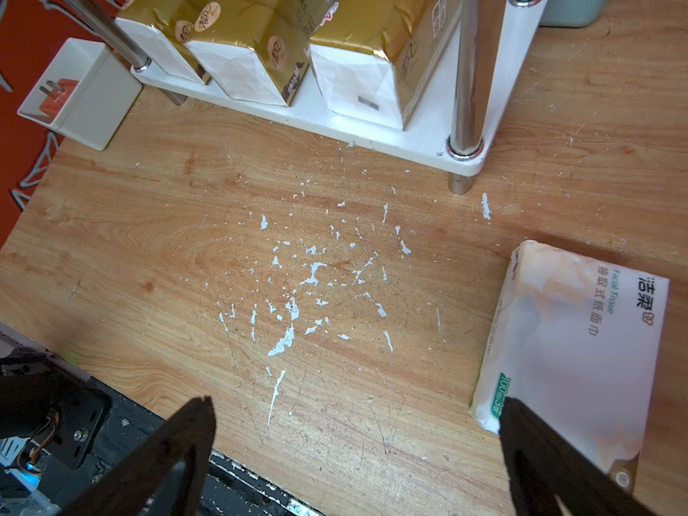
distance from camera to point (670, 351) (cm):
21.2
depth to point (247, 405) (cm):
30.7
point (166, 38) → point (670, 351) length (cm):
53.7
